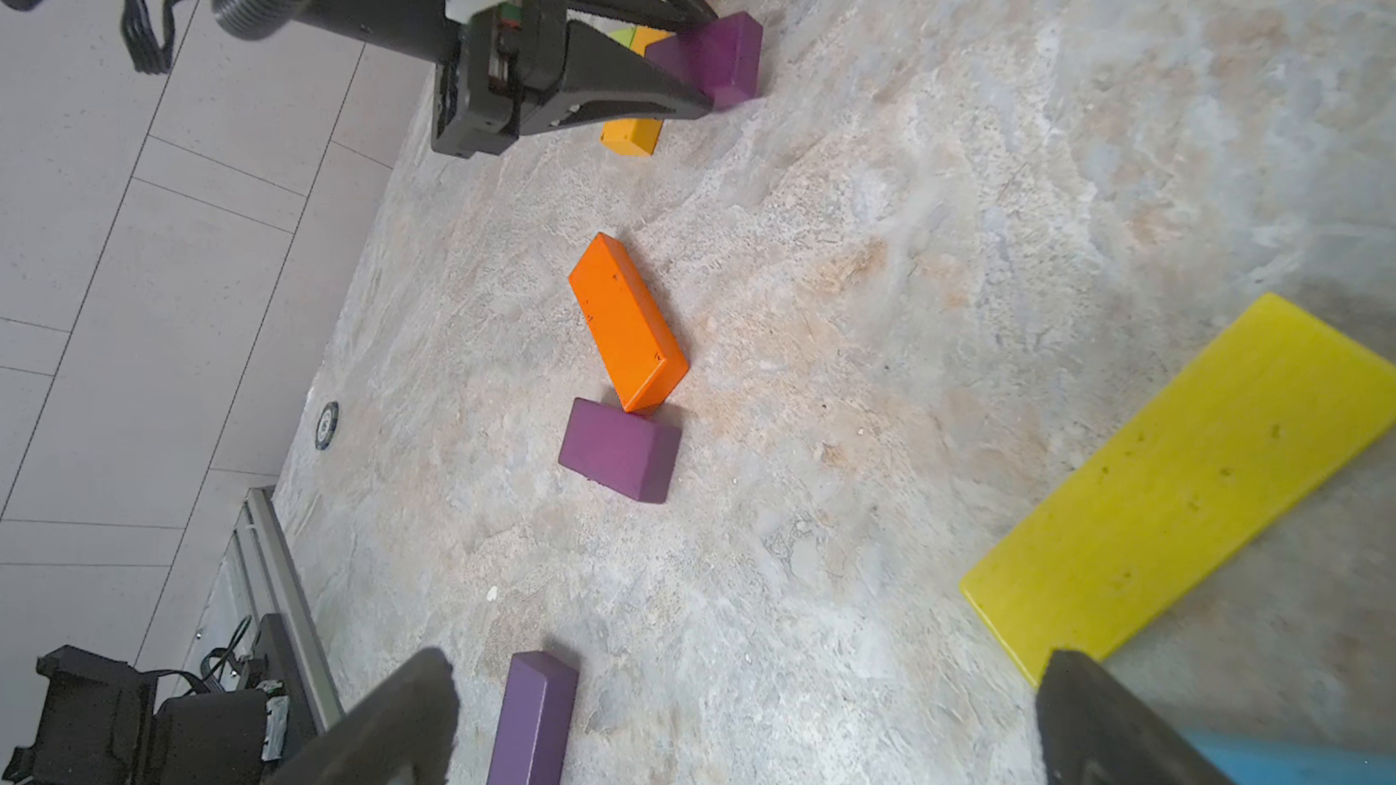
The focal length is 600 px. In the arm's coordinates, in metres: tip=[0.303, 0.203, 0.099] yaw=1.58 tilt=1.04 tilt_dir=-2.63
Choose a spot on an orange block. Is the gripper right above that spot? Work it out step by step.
Orange block: pixel (644, 358)
Where the gripper would land: (962, 649)
Gap right in the picture ~ -0.115 m
Gap up in the picture ~ 0.098 m
Picture right, in the arm's axes = (cos(yaw), sin(yaw)) = (cos(1.58), sin(1.58)) = (-0.009, 1.000)
Picture up, in the arm's axes = (-sin(yaw), cos(yaw)) = (-1.000, -0.009)
Move = gap right * picture right + gap up * picture up = -0.115 * (-0.009, 1.000) + 0.098 * (-1.000, -0.009) = (-0.097, -0.116) m
Target = tip + move = (0.303, 0.203) + (-0.097, -0.116) = (0.206, 0.087) m
Distance to move = sqrt((-0.097)**2 + (-0.116)**2) = 0.151 m
Lined up (within 0.02 m)? 0.151 >= 0.02, so no
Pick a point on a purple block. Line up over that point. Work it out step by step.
Purple block: pixel (526, 766)
Where the gripper would land: (962, 649)
Gap right in the picture ~ -0.174 m
Gap up in the picture ~ -0.045 m
Picture right, in the arm's axes = (cos(yaw), sin(yaw)) = (cos(1.58), sin(1.58)) = (-0.009, 1.000)
Picture up, in the arm's axes = (-sin(yaw), cos(yaw)) = (-1.000, -0.009)
Move = gap right * picture right + gap up * picture up = -0.174 * (-0.009, 1.000) + (-0.045) * (-1.000, -0.009) = (0.047, -0.174) m
Target = tip + move = (0.303, 0.203) + (0.047, -0.174) = (0.350, 0.029) m
Distance to move = sqrt(0.047**2 + (-0.174)**2) = 0.180 m
Lined up before moving (within 0.02 m)? 0.180 >= 0.02, so no
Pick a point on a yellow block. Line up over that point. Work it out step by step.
Yellow block: pixel (1285, 396)
Where the gripper would land: (962, 649)
Gap right in the picture ~ 0.077 m
Gap up in the picture ~ 0.046 m
Picture right, in the arm's axes = (cos(yaw), sin(yaw)) = (cos(1.58), sin(1.58)) = (-0.009, 1.000)
Picture up, in the arm's axes = (-sin(yaw), cos(yaw)) = (-1.000, -0.009)
Move = gap right * picture right + gap up * picture up = 0.077 * (-0.009, 1.000) + 0.046 * (-1.000, -0.009) = (-0.047, 0.077) m
Target = tip + move = (0.303, 0.203) + (-0.047, 0.077) = (0.256, 0.280) m
Distance to move = sqrt((-0.047)**2 + 0.077**2) = 0.090 m
Lined up before moving (within 0.02 m)? 0.090 >= 0.02, so no
